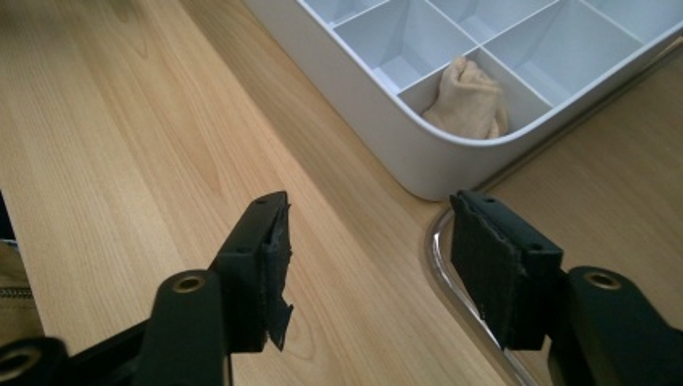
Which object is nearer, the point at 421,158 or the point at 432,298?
the point at 421,158

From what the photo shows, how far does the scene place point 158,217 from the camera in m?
0.224

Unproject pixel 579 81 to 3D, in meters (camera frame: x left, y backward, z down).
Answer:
(-0.168, -0.246, -0.079)

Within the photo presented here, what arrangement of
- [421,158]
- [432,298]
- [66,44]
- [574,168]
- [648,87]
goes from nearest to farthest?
[421,158], [432,298], [574,168], [648,87], [66,44]

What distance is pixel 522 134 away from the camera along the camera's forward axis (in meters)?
0.152

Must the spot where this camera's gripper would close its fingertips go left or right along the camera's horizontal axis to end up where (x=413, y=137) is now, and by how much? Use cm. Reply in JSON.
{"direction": "right", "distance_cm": 2.6}

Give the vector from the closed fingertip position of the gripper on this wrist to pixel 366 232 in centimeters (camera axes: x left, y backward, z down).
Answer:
(-0.7, -10.6, 1.8)

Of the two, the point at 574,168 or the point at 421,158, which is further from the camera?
the point at 574,168

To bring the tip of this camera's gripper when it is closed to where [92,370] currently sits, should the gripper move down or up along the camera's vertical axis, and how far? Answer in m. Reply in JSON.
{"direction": "down", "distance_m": 0.023}

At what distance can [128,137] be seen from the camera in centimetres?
25.0

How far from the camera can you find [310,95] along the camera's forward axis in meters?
0.263

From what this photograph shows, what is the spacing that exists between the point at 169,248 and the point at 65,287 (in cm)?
6.3

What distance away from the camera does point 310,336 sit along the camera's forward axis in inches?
7.64

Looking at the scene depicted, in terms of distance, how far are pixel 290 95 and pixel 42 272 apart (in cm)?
19.5

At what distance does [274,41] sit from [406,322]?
0.774ft

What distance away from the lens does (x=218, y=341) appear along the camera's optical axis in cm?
5.2

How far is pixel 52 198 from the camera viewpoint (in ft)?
0.758

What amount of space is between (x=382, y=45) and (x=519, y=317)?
22.3 centimetres

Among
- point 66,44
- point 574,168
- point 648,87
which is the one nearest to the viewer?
point 574,168

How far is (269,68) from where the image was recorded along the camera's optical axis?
0.274 m

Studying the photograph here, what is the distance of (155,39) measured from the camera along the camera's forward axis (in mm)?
290

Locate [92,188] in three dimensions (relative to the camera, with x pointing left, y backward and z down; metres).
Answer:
(0.167, -0.234, -0.003)

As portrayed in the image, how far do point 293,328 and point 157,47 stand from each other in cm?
24.9

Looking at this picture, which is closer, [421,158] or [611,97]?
[421,158]

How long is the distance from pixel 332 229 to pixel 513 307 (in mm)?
155

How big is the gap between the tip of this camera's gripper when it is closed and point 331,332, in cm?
11.0

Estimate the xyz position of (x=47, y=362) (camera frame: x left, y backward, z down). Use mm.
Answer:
(44, -52, 25)
